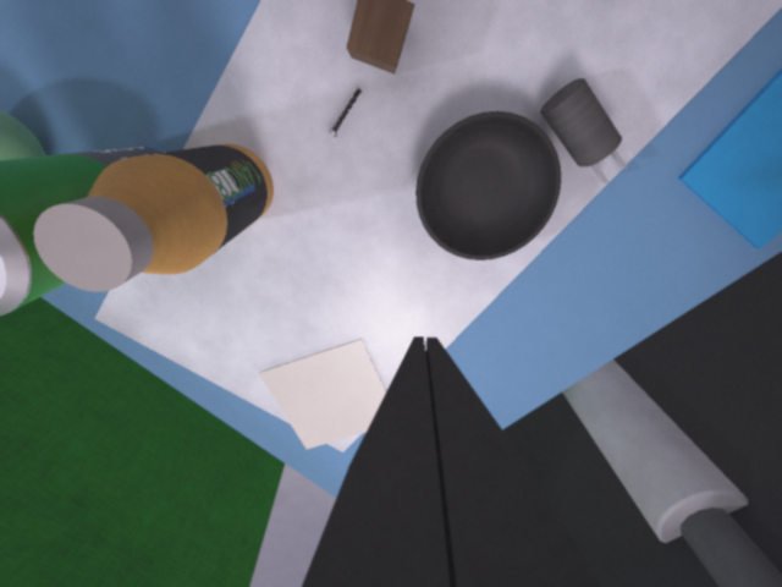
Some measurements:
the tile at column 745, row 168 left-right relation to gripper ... Right.
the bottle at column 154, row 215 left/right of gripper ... Left.
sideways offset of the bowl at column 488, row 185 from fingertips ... 4.7 centimetres right.
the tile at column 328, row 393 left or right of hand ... Left.
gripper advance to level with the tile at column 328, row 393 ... 12.9 centimetres.
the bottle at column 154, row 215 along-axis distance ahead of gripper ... 1.6 centimetres.
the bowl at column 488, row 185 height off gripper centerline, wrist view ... 3.6 centimetres up.
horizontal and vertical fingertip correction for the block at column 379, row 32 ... 2.2 centimetres left, then 11.5 centimetres up.
